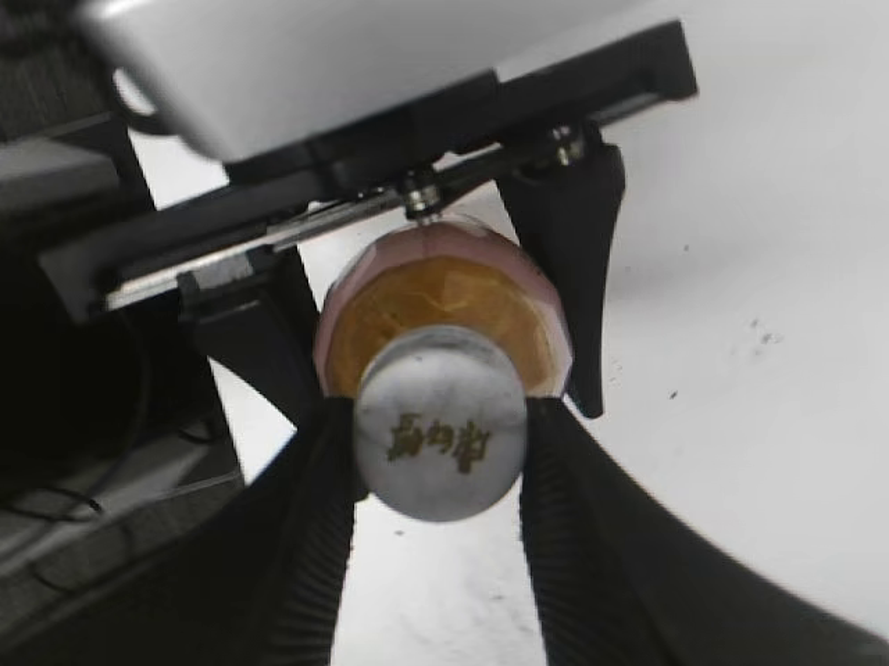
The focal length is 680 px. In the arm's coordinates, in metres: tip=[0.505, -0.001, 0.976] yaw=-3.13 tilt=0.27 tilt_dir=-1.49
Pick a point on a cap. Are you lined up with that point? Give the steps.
Cap: pixel (438, 441)
Where the gripper would land: (441, 449)
Gap right in the picture ≈ 0.000 m
Gap up in the picture ≈ 0.005 m
Picture right, in the arm's axes = (cos(yaw), sin(yaw)) = (cos(-3.13), sin(-3.13)) = (-1.000, -0.012)
Picture up, in the arm's axes = (-sin(yaw), cos(yaw)) = (0.012, -1.000)
Move = gap right * picture right + gap up * picture up = 0.000 * (-1.000, -0.012) + 0.005 * (0.012, -1.000) = (0.000, -0.005) m
Goal = tip + move = (0.505, -0.001) + (0.000, -0.005) = (0.505, -0.006) m
Length of the move = sqrt(0.000^2 + (-0.005)^2) = 0.005 m
Lined up (within 0.02 m)? 0.005 < 0.02, so yes
